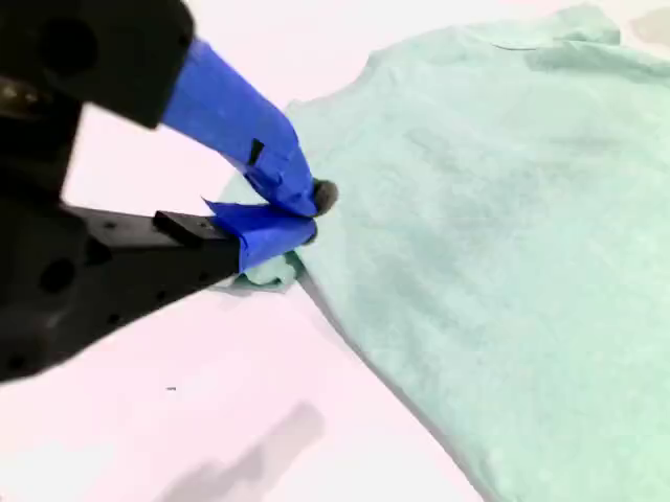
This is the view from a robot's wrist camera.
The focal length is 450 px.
Input: From where this photo was taken, how far away is the spot at (84, 436)? Reply in plain English.
Output: About 0.198 metres from the camera.
Input: How far away from the viewer does the spot at (534, 437) sit? Reply in plain English.
Output: That's 0.145 metres.
Input: Tell me the distance from the viewpoint to the spot at (548, 476). Reply in plain English.
Output: Around 0.137 metres.
Input: Find the distance between the spot at (356, 395) and the camera. Reply in plain English.
Output: About 0.173 metres from the camera.
